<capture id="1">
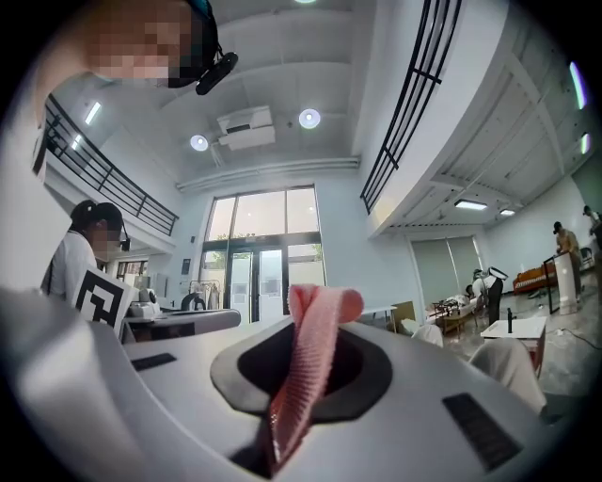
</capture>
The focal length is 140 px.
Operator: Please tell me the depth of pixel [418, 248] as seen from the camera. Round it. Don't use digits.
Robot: Three hundred thirty-two centimetres.
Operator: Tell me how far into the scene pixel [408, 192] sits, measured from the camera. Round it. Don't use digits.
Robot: One hundred seventy-seven centimetres.
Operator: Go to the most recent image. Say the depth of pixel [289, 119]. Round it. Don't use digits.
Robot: Three hundred thirty-two centimetres.
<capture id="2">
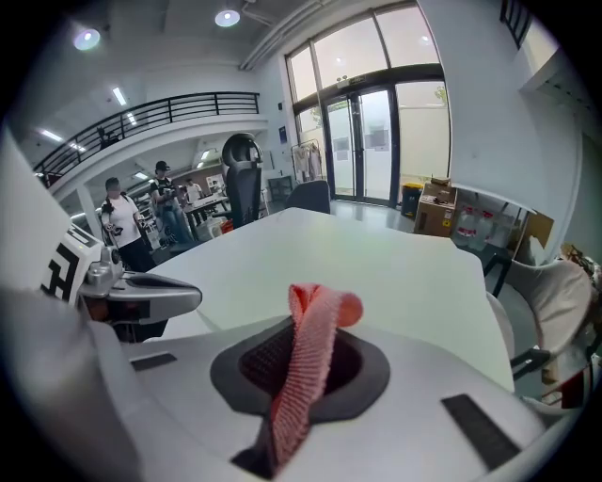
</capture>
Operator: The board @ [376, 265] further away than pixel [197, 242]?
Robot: Nope.
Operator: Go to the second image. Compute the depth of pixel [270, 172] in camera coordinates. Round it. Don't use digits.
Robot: Four hundred twenty-seven centimetres.
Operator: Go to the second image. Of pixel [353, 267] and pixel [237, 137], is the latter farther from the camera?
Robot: Yep.
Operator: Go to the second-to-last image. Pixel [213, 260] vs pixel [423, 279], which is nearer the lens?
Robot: Pixel [423, 279].
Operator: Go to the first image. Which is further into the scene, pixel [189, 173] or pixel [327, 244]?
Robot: Pixel [189, 173].
